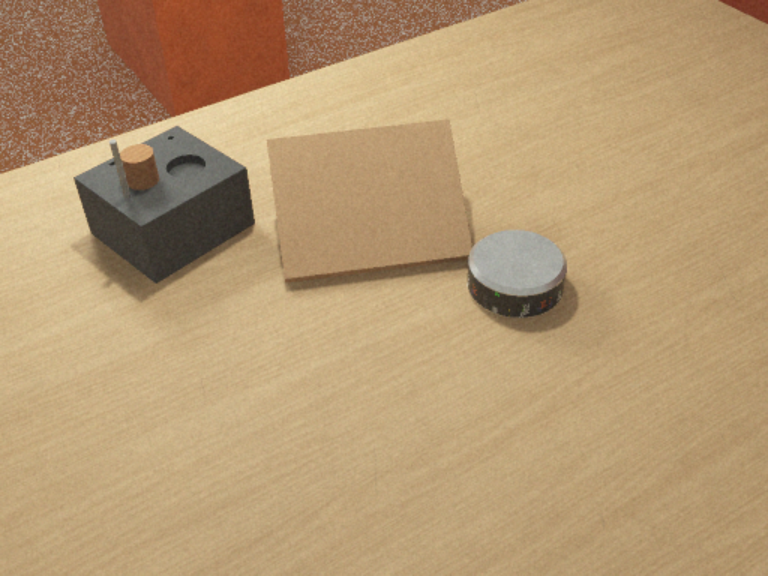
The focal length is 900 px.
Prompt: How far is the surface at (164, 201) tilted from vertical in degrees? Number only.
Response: 90

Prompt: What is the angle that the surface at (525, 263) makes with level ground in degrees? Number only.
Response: 0

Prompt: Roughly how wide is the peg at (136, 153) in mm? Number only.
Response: 29

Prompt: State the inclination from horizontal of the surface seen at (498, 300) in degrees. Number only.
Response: 90

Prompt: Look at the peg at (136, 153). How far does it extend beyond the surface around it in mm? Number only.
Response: 30

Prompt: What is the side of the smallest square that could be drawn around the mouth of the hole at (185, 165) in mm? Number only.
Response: 36

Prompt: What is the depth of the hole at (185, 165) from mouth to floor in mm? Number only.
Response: 9

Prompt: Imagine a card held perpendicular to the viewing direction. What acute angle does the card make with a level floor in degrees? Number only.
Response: 47

